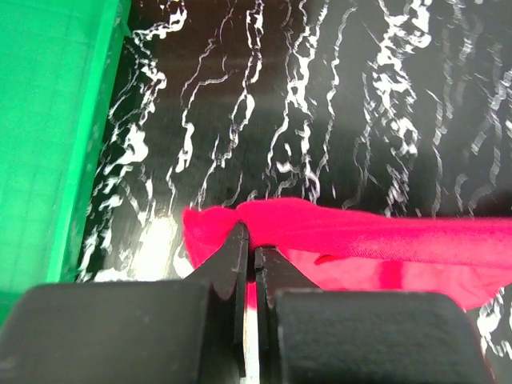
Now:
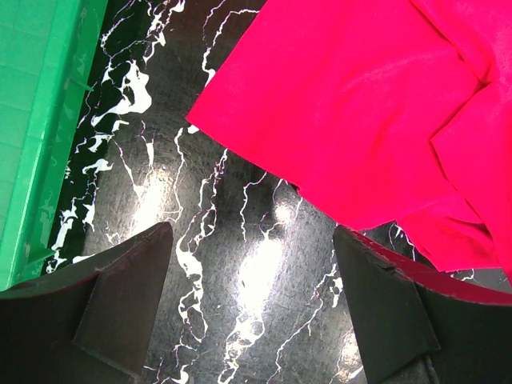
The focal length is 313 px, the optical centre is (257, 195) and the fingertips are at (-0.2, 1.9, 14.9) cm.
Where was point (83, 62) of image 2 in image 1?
[97, 130]
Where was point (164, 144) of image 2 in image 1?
[159, 181]
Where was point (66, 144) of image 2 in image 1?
[88, 189]
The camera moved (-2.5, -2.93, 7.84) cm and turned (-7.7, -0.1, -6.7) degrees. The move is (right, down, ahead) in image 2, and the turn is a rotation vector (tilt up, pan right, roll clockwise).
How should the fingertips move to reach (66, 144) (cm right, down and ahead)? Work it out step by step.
Same point in image 1: (88, 189)
Lens distortion: small
With the camera's turn undone = (88, 189) rotated by (7.7, 0.1, 6.7) degrees = (90, 127)
Shift in x = 90 - 66 = 24 px
Pixels from centre = 90 - 257 = -167 px
Depth = (focal length * move right - pixels from centre * move ahead) / shift = (313 * (-2.5) - (-167) * 7.84) / 24 = (-782.5 - (-1309.28)) / 24 = 526.78 / 24 = 21.9 cm
Right of the camera ≈ -13.5 cm
Down from the camera ≈ -3.6 cm
Offset = (right, down, depth) - fingertips = (-13.5, -3.6, 21.9) - (-0.2, 1.9, 14.9) = (-13.3, -5.5, 7.0) cm
Would closing now pinch that exact spot? no
